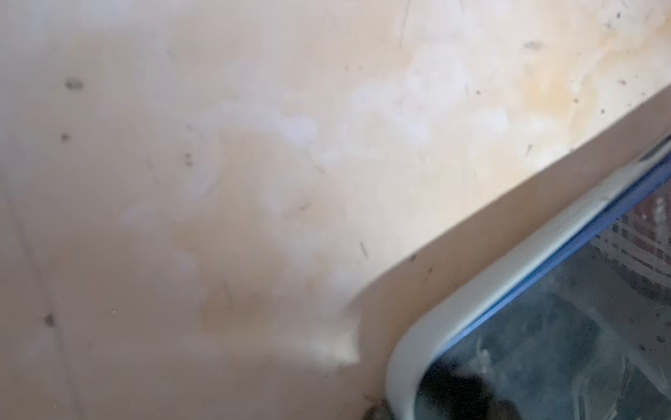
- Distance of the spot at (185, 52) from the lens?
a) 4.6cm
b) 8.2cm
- b
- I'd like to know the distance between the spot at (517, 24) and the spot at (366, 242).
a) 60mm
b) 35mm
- a
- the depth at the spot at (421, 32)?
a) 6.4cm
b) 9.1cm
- b
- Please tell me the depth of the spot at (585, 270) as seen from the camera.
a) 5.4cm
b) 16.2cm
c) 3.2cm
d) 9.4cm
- d
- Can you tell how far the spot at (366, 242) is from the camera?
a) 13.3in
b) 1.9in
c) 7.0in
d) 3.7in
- d
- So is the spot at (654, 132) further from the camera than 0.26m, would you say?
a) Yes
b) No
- b
